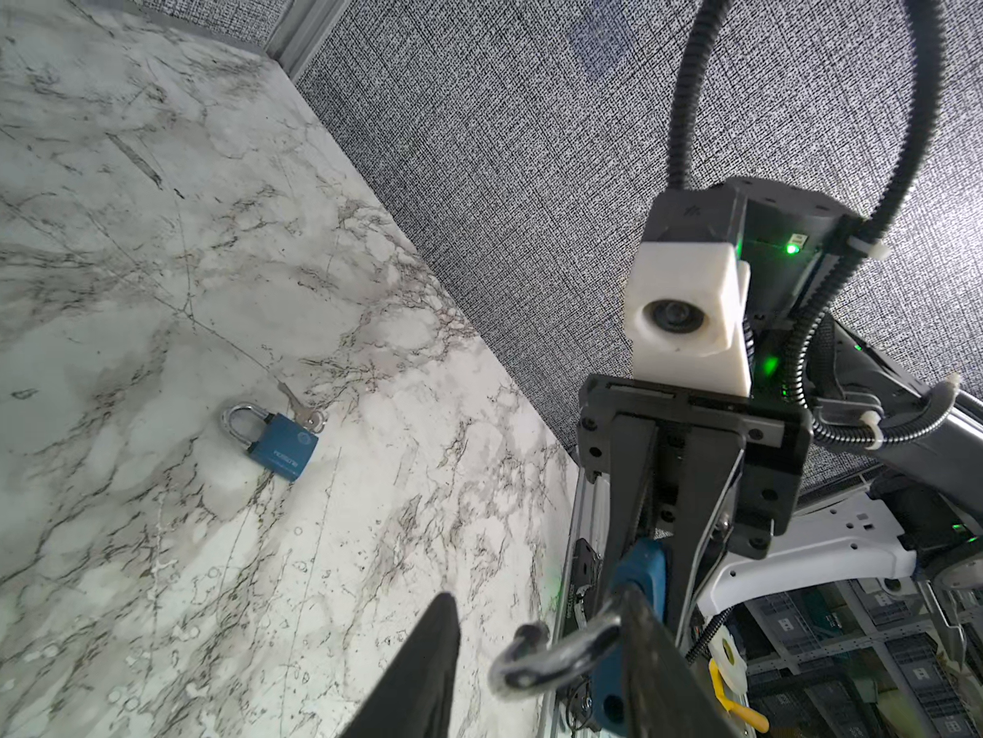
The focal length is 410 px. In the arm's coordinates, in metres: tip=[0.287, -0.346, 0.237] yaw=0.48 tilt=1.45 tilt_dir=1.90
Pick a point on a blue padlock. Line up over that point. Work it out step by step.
Blue padlock: pixel (282, 449)
Going straight down, the gripper lands: below the picture
Gap right in the picture ≈ -0.022 m
Gap up in the picture ≈ 0.161 m
Picture right, in the arm's axes = (cos(yaw), sin(yaw)) = (cos(0.48), sin(0.48)) = (0.887, 0.462)
Picture up, in the arm's axes = (-sin(yaw), cos(yaw)) = (-0.462, 0.887)
Move = gap right · picture right + gap up · picture up = -0.022 · (0.887, 0.462) + 0.161 · (-0.462, 0.887) = (-0.094, 0.133) m
Target = tip + move = (0.287, -0.346) + (-0.094, 0.133) = (0.193, -0.213) m
Distance to move = √((-0.094)² + 0.133²) = 0.163 m
Lined up before moving (within 0.02 m)? 0.163 ≥ 0.02, so no
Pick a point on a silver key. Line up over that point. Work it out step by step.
Silver key: pixel (311, 419)
Going straight down, the gripper lands: below the picture
Gap right in the picture ≈ -0.014 m
Gap up in the picture ≈ 0.206 m
Picture right, in the arm's axes = (cos(yaw), sin(yaw)) = (cos(0.48), sin(0.48)) = (0.887, 0.462)
Picture up, in the arm's axes = (-sin(yaw), cos(yaw)) = (-0.462, 0.887)
Move = gap right · picture right + gap up · picture up = -0.014 · (0.887, 0.462) + 0.206 · (-0.462, 0.887) = (-0.108, 0.176) m
Target = tip + move = (0.287, -0.346) + (-0.108, 0.176) = (0.179, -0.170) m
Distance to move = √((-0.108)² + 0.176²) = 0.206 m
Lined up before moving (within 0.02 m)? 0.206 ≥ 0.02, so no
